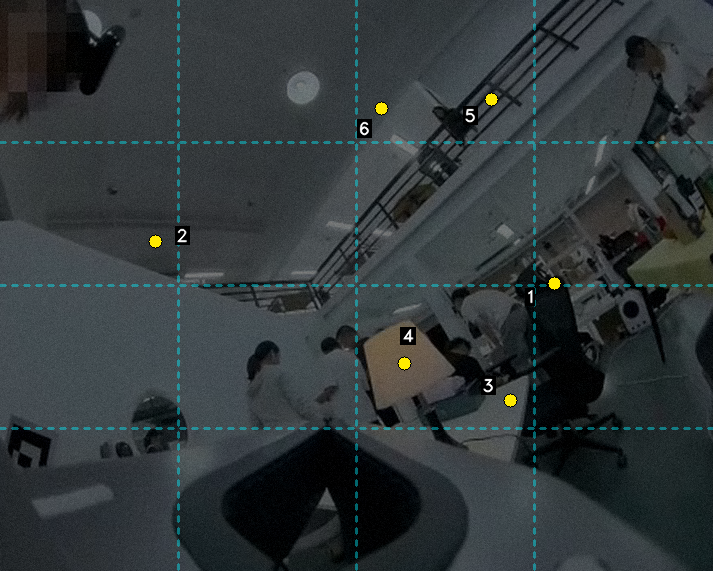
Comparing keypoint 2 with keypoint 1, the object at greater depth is keypoint 2.
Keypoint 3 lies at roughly 2 feet from the camera.
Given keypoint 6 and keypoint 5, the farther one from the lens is keypoint 6.
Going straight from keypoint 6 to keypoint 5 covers 6 feet.
